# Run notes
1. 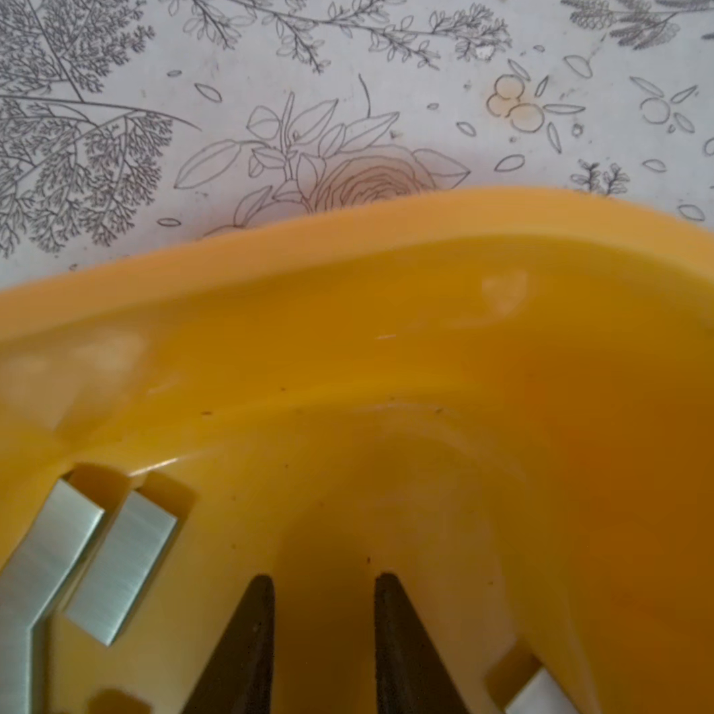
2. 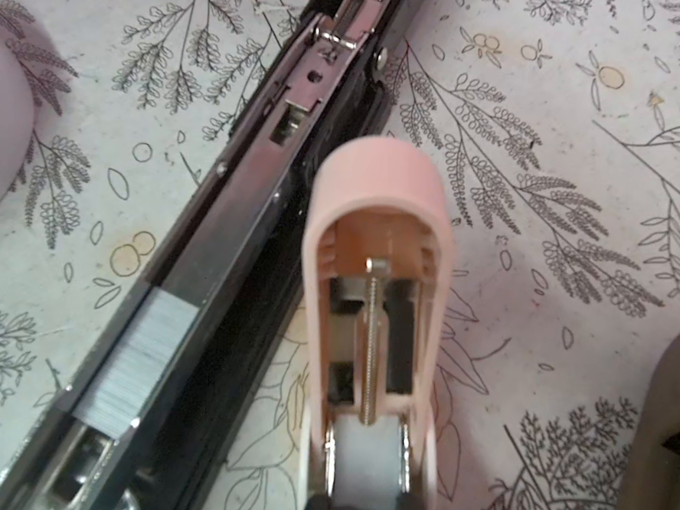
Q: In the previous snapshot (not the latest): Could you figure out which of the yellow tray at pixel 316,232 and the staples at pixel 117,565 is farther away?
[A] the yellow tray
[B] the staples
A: B
